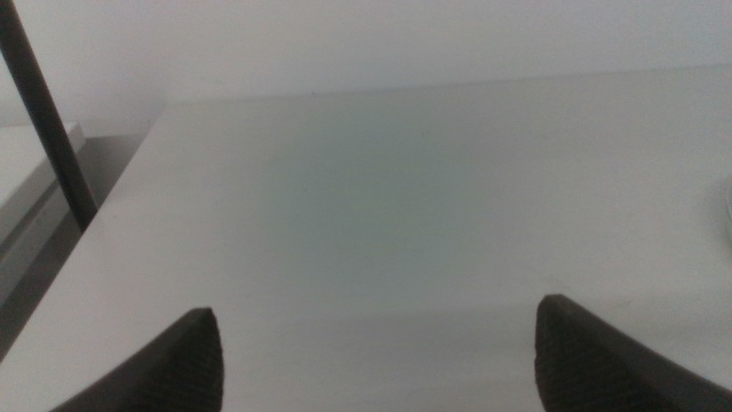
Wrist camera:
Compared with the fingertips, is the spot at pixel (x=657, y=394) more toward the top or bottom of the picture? The spot at pixel (x=657, y=394) is closer to the bottom edge than the fingertips.
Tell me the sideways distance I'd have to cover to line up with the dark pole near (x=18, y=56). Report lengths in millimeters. 246 millimeters left or so.
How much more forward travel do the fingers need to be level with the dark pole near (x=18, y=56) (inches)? Approx. 10.9 inches.
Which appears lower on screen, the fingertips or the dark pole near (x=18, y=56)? The fingertips are lower in the photo.
